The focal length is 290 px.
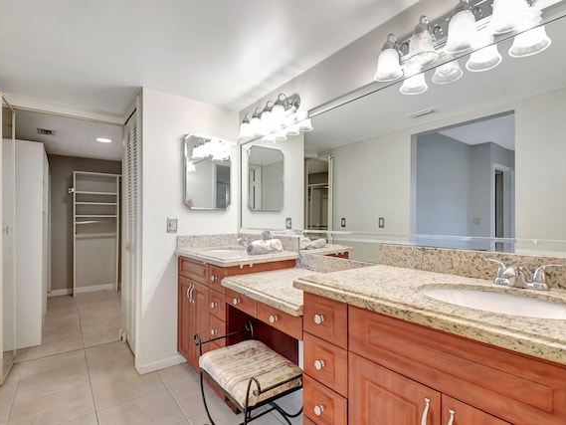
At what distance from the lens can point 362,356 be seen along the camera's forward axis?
948mm

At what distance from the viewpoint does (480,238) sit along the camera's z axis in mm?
1230

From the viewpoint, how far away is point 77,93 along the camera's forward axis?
238 centimetres

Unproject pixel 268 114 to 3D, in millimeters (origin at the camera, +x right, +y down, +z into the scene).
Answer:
(-112, -752, 2274)

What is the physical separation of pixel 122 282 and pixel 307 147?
2.34 m

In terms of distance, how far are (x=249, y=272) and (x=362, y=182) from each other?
3.03 feet

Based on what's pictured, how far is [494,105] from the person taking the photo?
3.94 ft

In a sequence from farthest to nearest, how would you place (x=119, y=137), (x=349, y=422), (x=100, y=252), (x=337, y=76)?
(x=100, y=252)
(x=119, y=137)
(x=337, y=76)
(x=349, y=422)

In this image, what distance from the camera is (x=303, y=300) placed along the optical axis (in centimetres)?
117

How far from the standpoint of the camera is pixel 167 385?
6.97 feet

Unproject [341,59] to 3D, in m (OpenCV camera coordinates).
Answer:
(0.36, -0.93, 1.77)

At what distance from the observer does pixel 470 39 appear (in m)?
1.15

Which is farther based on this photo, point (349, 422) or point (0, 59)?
point (0, 59)

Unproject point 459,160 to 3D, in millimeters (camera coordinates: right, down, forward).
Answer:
(819, -240, 1341)

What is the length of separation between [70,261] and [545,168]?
5.59 metres

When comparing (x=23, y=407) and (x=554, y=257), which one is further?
(x=23, y=407)

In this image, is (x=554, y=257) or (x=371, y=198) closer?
(x=554, y=257)

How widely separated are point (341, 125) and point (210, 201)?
1.35 meters

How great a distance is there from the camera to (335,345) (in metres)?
1.04

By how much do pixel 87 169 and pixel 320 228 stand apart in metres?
4.40

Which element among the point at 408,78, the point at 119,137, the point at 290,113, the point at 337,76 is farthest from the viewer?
the point at 119,137

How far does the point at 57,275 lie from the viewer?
452 cm

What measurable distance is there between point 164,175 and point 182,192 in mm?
193
